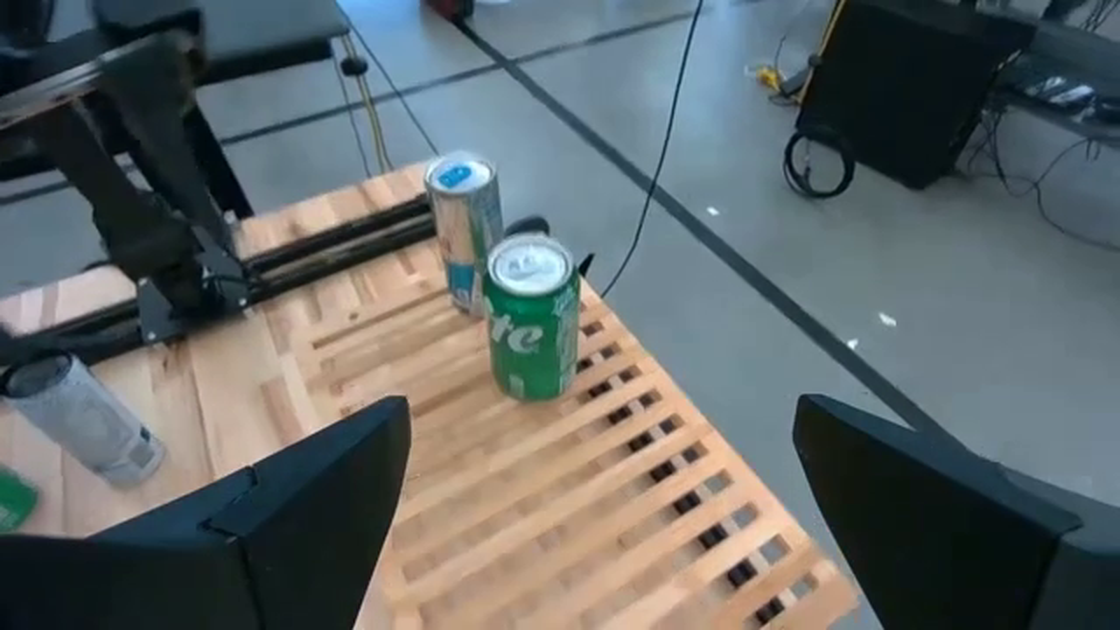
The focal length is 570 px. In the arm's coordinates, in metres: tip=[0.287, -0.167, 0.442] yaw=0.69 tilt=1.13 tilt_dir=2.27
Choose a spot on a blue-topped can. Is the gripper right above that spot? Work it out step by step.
Blue-topped can: at (462, 223)
Where the gripper would land: below the picture
Gap right in the picture ≈ -0.084 m
Gap up in the picture ≈ 0.282 m
Picture right, in the arm's axes = (cos(yaw), sin(yaw)) = (cos(0.69), sin(0.69)) = (0.771, 0.637)
Picture up, in the arm's axes = (-sin(yaw), cos(yaw)) = (-0.637, 0.771)
Move = gap right * picture right + gap up * picture up = -0.084 * (0.771, 0.637) + 0.282 * (-0.637, 0.771) = (-0.244, 0.164) m
Target = tip + move = (0.287, -0.167) + (-0.244, 0.164) = (0.043, -0.003) m
Length of the move = sqrt((-0.244)^2 + 0.164^2) = 0.294 m
Lined up (within 0.02 m)? 0.294 >= 0.02, so no
